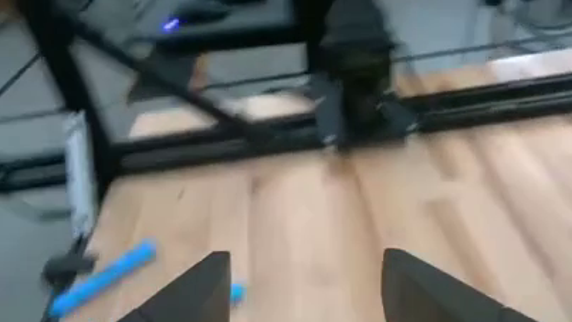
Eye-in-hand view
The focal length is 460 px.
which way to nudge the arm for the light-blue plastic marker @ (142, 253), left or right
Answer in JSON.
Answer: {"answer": "left"}
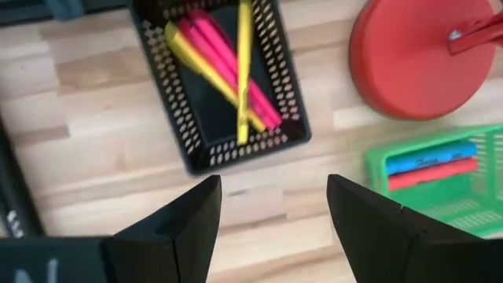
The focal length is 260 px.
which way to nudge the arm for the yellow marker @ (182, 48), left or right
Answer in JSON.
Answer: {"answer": "left"}
